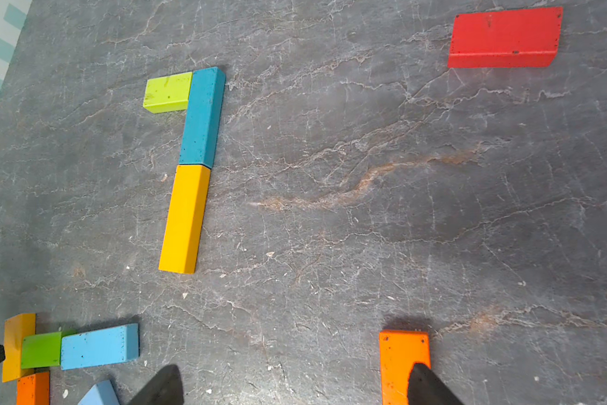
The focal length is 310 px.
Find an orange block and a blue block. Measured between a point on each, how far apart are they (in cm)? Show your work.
Orange block: pixel (32, 397), depth ≈ 30.7 cm
Blue block: pixel (208, 80), depth ≈ 29.5 cm
Difference in the image plane ≈ 33.9 cm
Depth difference = 30.7 - 29.5 = 1.2 cm
Straight-line distance = sqrt(difference in the image plane^2 + depth difference^2) = sqrt(33.9^2 + 1.2^2) = 33.9 cm
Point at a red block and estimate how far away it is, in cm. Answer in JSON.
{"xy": [508, 38], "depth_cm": 20.1}
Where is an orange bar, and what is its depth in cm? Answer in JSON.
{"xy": [403, 345], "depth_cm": 19.1}
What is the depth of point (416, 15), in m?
0.24
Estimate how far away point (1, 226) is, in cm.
41.1
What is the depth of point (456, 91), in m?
0.22
